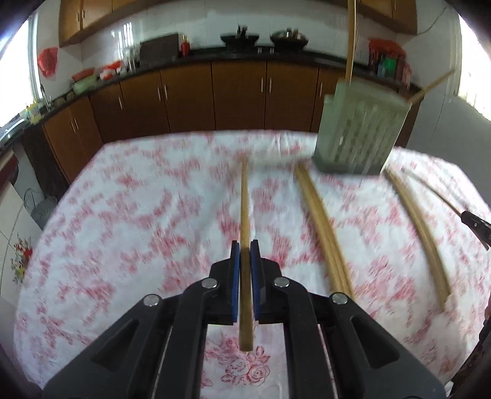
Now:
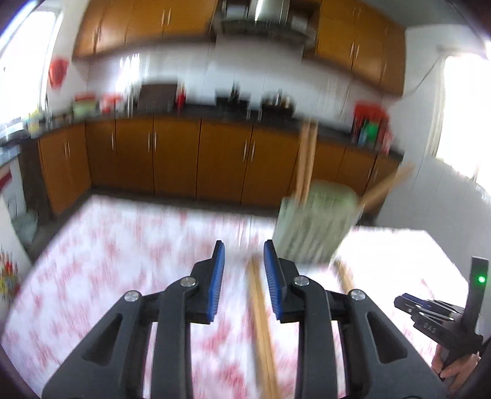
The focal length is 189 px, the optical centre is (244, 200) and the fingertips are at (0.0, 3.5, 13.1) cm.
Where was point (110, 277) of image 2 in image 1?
[126, 209]
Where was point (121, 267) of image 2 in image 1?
[140, 195]
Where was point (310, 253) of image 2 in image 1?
[360, 162]
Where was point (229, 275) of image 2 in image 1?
[275, 185]
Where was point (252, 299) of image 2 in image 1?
[309, 204]
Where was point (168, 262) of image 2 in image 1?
[198, 180]
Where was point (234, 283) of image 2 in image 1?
[284, 193]
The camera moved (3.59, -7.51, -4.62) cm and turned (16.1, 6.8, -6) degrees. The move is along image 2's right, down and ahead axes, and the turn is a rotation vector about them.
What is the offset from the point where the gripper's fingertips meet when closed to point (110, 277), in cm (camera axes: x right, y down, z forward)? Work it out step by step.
In image 1: (126, 209)
Lens distortion: too large to triangulate
Estimated depth ≈ 23.2 cm
Right of the camera ≈ -22.0 cm
Down from the camera ≈ 12.7 cm
Offset = (right, down, depth) - fingertips = (-22.0, 12.7, 23.2) - (0.0, 3.5, 13.1) = (-22.0, 9.2, 10.1) cm
Between the fingers? no
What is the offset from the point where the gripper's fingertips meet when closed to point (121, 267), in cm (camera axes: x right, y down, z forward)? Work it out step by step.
In image 1: (140, 195)
Lens distortion: too large to triangulate
Estimated depth ≈ 25.7 cm
Right of the camera ≈ -20.9 cm
Down from the camera ≈ 11.4 cm
Offset = (right, down, depth) - fingertips = (-20.9, 11.4, 25.7) - (0.0, 3.5, 13.1) = (-20.9, 7.9, 12.6) cm
Between the fingers? no
